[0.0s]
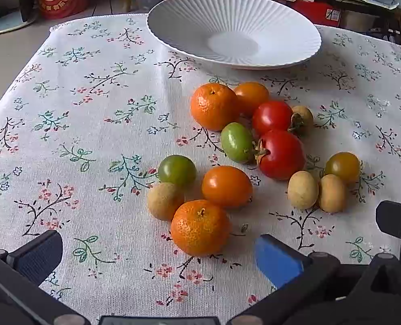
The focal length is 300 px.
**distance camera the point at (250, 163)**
Looking through the camera, the point at (250, 163) is about 243 millimetres away.

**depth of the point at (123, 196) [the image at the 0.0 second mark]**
The picture puts the point at (123, 196) at a depth of 217 millimetres.

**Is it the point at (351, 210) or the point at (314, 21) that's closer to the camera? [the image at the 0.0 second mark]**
Weighing the point at (351, 210) against the point at (314, 21) for camera distance, the nearer is the point at (351, 210).

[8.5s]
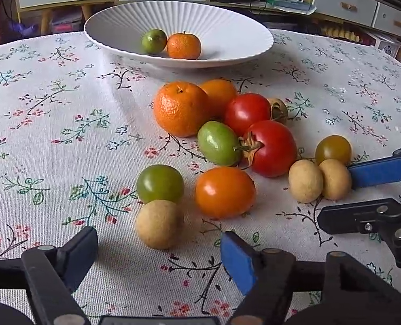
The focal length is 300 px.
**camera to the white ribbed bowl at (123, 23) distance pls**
Along the camera's viewing axis, the white ribbed bowl at (123, 23) is 332 millimetres out.

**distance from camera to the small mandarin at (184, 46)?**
From where the picture was taken, the small mandarin at (184, 46) is about 291 millimetres away.

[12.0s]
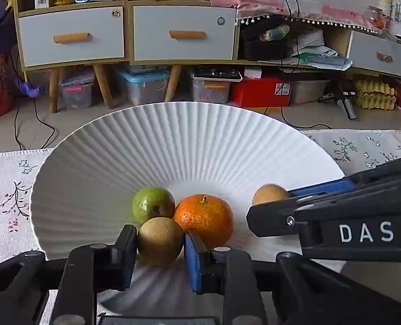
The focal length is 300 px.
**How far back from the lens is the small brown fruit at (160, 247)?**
The small brown fruit at (160, 247) appears at a camera distance of 144 millimetres.

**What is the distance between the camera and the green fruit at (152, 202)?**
The camera sees the green fruit at (152, 202) at a depth of 175 millimetres.

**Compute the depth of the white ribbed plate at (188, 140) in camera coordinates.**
The depth of the white ribbed plate at (188, 140) is 254 millimetres.

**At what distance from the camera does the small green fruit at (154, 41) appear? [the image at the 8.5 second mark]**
The camera sees the small green fruit at (154, 41) at a depth of 295 millimetres.

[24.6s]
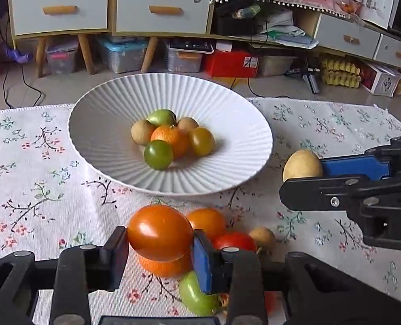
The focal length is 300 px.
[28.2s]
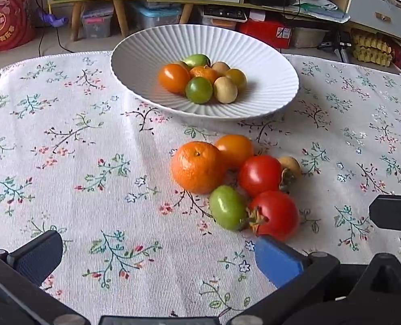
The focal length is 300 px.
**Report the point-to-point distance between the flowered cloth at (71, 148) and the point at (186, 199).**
The distance from the flowered cloth at (71, 148) to the point at (186, 199) is 116 millimetres.

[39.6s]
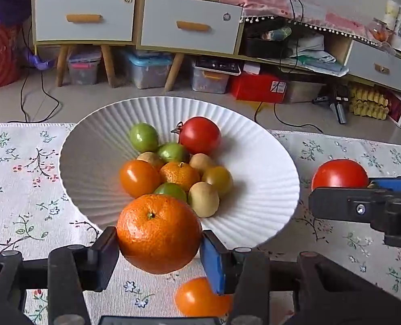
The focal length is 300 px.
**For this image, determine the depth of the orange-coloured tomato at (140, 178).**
From the look of it, the orange-coloured tomato at (140, 178) is 232 millimetres from the camera.

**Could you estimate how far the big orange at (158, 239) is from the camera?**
The big orange at (158, 239) lies at roughly 131 millimetres from the camera.

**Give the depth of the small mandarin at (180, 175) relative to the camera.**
The picture puts the small mandarin at (180, 175) at a depth of 244 millimetres.

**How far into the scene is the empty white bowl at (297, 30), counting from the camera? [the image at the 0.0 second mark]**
In camera coordinates, the empty white bowl at (297, 30) has a depth of 345 millimetres.

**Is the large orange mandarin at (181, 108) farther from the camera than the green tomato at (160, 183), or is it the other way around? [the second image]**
Between the green tomato at (160, 183) and the large orange mandarin at (181, 108), the one that lies farther from the camera is the large orange mandarin.

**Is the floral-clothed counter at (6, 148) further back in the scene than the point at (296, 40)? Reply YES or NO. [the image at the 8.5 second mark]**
NO

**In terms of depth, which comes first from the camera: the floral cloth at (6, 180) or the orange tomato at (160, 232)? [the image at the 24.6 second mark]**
Between the orange tomato at (160, 232) and the floral cloth at (6, 180), the nearer to the camera turns out to be the orange tomato.

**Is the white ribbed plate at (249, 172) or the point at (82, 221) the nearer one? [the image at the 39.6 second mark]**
Between the white ribbed plate at (249, 172) and the point at (82, 221), the one that comes first in depth is the point at (82, 221).

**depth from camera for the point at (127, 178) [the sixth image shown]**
The point at (127, 178) sits 234 millimetres from the camera.

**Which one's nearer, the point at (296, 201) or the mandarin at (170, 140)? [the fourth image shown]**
Between the point at (296, 201) and the mandarin at (170, 140), the one more in the foreground is the point at (296, 201).

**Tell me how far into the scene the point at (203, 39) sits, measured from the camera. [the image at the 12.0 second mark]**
From the lens, the point at (203, 39) is about 986 millimetres away.

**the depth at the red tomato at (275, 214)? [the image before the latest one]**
The red tomato at (275, 214) has a depth from the camera of 202 millimetres.

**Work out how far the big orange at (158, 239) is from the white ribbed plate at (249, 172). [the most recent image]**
The real-world distance between the big orange at (158, 239) and the white ribbed plate at (249, 172) is approximately 169 millimetres.

